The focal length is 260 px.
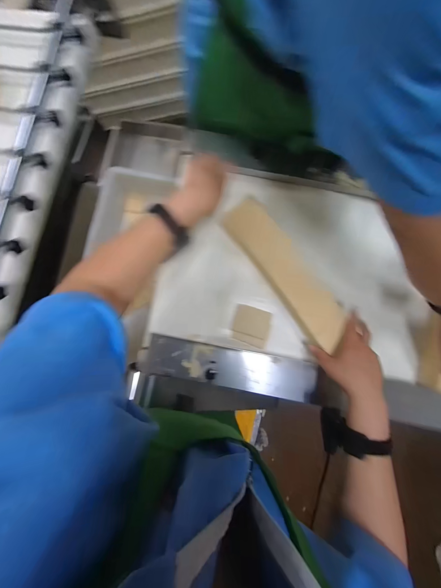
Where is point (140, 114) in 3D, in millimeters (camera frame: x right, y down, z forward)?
(-425, -957, 1367)

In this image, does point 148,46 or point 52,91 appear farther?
point 148,46

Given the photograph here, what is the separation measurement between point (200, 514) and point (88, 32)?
0.82 metres

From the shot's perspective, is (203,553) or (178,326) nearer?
(203,553)

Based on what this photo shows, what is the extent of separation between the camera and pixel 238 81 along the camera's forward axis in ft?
1.36

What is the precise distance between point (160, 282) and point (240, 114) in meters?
0.36

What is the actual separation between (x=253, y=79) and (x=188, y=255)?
31.6 cm

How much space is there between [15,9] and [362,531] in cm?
124.4

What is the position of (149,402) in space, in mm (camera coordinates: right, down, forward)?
(-149, 226, 534)

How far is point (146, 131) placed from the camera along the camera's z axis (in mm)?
1413

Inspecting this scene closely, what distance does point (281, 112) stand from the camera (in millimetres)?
426

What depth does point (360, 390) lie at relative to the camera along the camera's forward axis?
0.40 meters

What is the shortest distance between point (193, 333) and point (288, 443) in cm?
110.7

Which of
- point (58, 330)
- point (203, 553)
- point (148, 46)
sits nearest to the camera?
point (203, 553)

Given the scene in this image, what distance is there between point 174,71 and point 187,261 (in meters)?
1.21

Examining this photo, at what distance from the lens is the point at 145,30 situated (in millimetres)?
1083

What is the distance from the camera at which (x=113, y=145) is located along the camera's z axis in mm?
1428

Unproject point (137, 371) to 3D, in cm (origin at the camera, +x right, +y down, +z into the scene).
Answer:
(-17.1, 16.2, 53.2)

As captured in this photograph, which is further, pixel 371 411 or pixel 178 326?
pixel 178 326

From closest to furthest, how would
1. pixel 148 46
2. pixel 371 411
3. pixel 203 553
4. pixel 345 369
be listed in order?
pixel 203 553
pixel 371 411
pixel 345 369
pixel 148 46

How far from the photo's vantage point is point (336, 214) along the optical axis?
56.0 cm

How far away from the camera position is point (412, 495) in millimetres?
1213

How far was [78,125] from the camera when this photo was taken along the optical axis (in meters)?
1.59
